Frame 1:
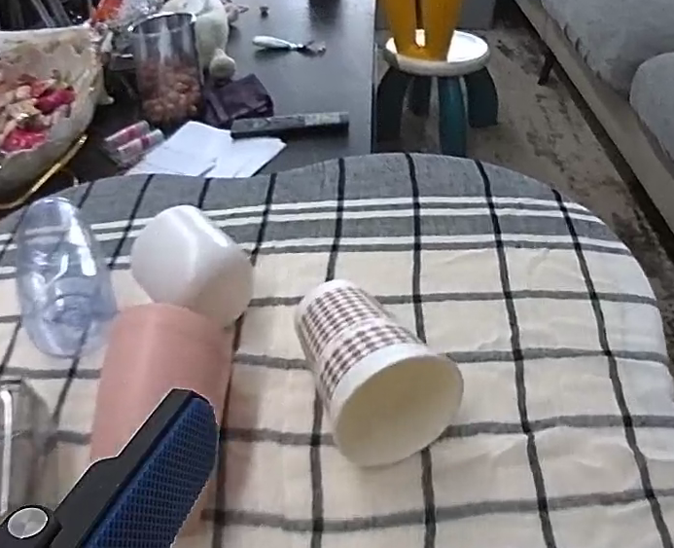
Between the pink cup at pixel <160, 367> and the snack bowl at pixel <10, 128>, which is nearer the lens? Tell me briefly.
The pink cup is closer to the camera.

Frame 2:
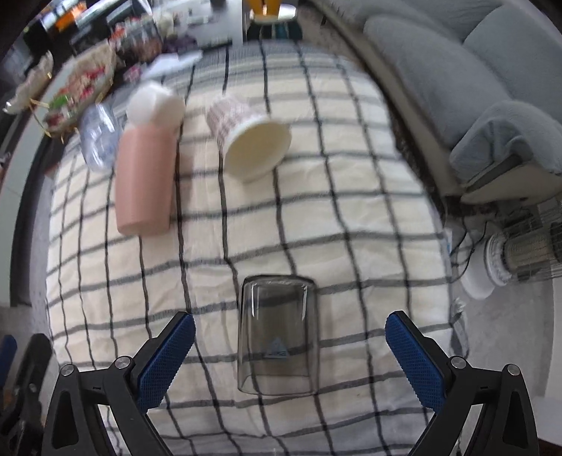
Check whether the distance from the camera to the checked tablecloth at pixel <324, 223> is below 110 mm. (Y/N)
N

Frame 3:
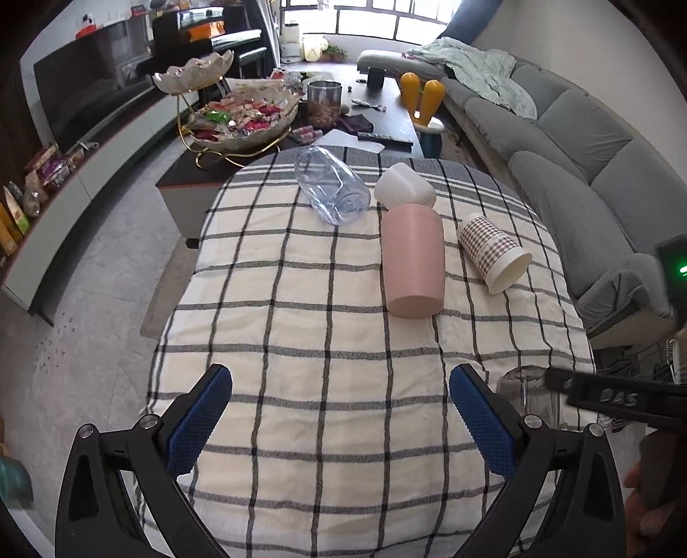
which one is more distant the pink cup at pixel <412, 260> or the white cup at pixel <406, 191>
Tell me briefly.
The farther one is the white cup.

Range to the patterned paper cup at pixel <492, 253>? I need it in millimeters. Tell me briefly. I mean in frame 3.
Roughly 270 mm.

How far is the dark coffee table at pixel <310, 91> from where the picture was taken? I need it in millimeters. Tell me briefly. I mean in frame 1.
Roughly 871 mm from the viewpoint.

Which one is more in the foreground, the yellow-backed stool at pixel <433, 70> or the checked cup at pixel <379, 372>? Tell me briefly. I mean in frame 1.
The checked cup is closest.

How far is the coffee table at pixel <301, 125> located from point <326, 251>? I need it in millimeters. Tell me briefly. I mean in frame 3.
About 558 mm apart.

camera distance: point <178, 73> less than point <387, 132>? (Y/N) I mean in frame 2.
N

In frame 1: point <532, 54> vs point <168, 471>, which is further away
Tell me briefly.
Point <532, 54>, by depth.

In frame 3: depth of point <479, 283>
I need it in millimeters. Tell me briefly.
Maybe 310 mm.

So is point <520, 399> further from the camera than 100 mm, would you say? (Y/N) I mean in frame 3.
Y

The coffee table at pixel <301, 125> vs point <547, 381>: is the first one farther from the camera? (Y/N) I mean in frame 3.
Y

